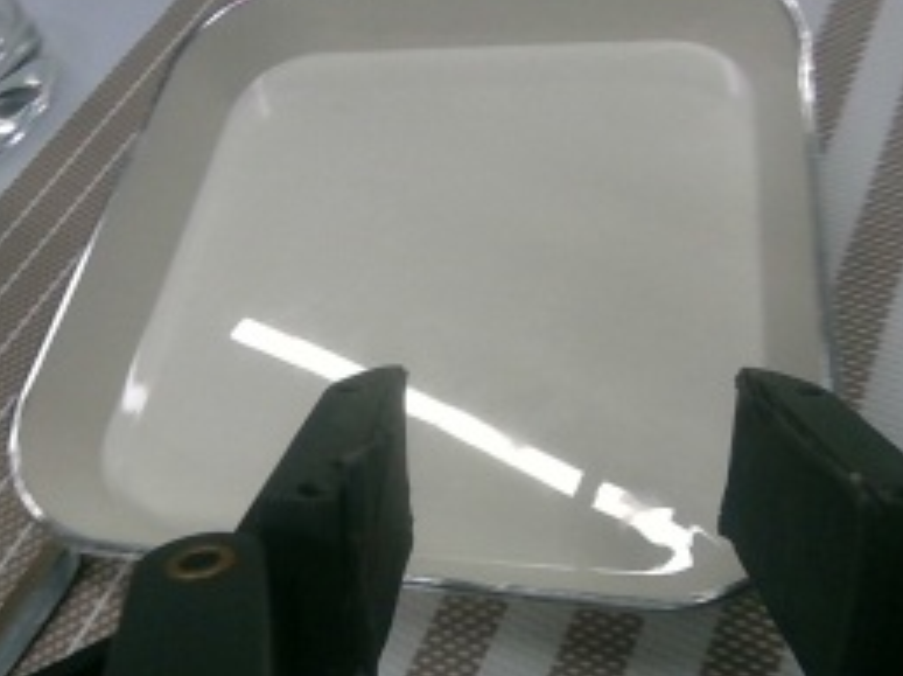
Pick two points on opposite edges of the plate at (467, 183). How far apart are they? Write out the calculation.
Physical span ≈ 15.5 cm
Edge pixels: (100, 228), (824, 301)
Apparent span = √((824 - 100)² + (301 - 228)²) = 728 px
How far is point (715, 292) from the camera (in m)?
0.16
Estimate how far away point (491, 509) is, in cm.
14.4
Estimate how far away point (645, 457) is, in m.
0.14
